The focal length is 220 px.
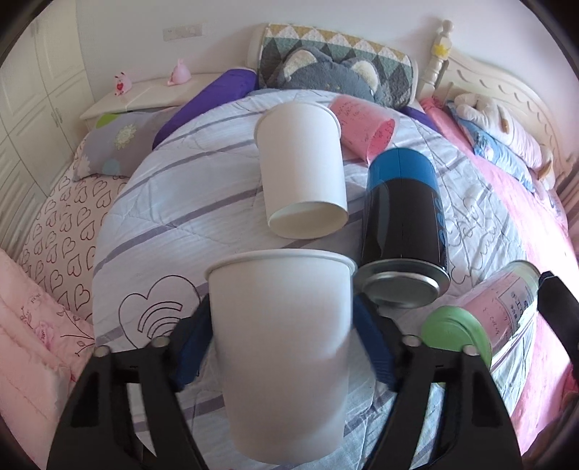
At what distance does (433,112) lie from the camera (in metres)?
0.74

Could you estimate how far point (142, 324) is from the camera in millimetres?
115

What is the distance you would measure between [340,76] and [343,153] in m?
0.64

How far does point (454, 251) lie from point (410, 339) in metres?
0.16

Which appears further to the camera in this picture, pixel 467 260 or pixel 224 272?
pixel 467 260

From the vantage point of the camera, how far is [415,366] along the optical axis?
5.7cm

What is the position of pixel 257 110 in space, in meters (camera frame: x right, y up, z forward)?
(-0.036, 0.169, 0.258)

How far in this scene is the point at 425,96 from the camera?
2.554 feet

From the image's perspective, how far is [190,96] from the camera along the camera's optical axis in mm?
759

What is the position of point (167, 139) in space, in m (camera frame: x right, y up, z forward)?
(-0.142, 0.119, 0.223)

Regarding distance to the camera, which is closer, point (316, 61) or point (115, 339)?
point (115, 339)

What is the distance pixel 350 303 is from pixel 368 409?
0.274 feet

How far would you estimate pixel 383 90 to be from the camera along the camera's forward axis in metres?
0.70

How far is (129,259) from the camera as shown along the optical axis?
13.7cm

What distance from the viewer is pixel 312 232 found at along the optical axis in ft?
0.51

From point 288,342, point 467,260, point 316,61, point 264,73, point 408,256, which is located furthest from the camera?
point 264,73

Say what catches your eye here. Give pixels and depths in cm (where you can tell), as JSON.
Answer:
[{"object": "clear pink cup", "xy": [366, 125]}, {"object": "white paper cup", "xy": [282, 347], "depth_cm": 7.3}]

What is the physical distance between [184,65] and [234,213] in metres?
1.17
